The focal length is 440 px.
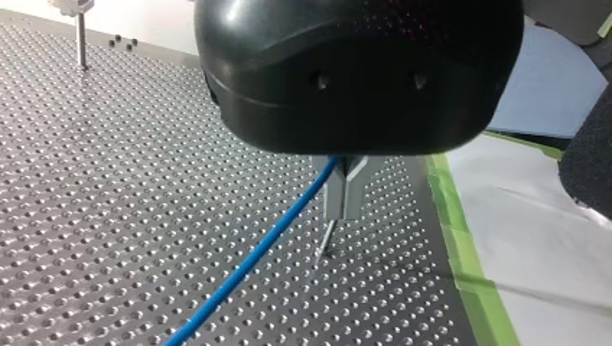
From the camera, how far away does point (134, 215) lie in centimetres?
45.6

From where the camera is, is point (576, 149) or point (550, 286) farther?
point (576, 149)

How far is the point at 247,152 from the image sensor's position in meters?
0.601

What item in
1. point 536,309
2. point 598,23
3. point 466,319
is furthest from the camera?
point 598,23

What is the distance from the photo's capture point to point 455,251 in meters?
0.538

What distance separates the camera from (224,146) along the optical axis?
59.8 cm

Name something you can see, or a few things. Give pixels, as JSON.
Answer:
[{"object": "blue cable", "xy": [247, 265]}]

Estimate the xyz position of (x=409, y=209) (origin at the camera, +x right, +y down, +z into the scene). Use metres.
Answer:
(0.131, 0.031, 0.586)

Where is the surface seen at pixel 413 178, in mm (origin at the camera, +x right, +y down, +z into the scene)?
(154, -13, 656)

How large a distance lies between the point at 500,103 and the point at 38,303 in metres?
0.929

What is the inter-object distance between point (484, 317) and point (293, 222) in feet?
0.744

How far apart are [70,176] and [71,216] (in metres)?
0.069

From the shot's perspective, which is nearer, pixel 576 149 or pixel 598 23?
pixel 576 149

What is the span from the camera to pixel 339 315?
0.414 meters

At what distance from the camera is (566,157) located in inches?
33.05

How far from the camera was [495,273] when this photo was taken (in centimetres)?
52.7

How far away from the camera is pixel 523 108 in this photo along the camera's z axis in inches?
37.96

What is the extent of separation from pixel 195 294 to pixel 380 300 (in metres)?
0.181
